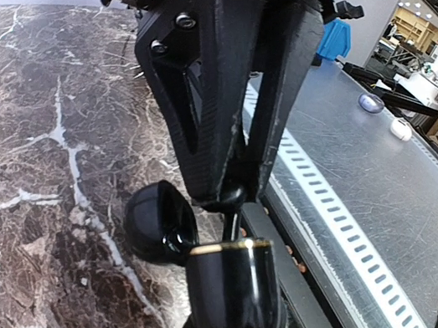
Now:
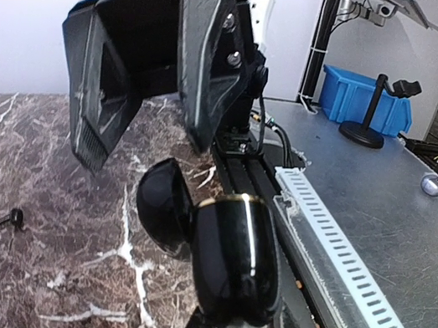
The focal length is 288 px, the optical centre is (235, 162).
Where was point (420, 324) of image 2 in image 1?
[369, 217]
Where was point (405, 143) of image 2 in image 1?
[343, 66]
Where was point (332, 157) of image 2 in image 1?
hidden
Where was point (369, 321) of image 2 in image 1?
[318, 207]
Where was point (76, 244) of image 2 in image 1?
[5, 131]
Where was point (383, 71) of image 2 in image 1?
hidden
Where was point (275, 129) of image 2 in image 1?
hidden
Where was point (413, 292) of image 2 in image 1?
[358, 187]
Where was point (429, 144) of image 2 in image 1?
[366, 70]
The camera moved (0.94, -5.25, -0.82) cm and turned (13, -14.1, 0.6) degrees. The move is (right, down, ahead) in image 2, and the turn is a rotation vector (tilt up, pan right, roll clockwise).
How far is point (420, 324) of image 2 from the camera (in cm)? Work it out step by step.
In image 1: (369, 217)
Lens distortion: too large to triangulate
Depth ≈ 20.8 cm
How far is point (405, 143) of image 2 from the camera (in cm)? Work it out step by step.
In image 1: (343, 66)
Lens distortion: too large to triangulate
Depth ≈ 64.3 cm
